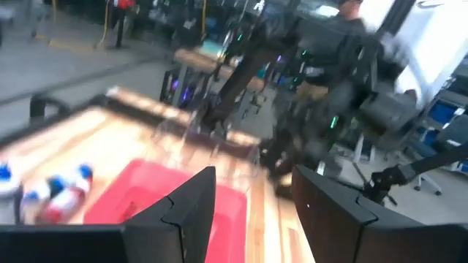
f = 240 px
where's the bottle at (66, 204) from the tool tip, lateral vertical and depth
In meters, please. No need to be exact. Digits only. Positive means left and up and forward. [0.30, -0.19, 0.23]
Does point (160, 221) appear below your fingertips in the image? yes
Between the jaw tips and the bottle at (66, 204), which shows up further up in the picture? the jaw tips
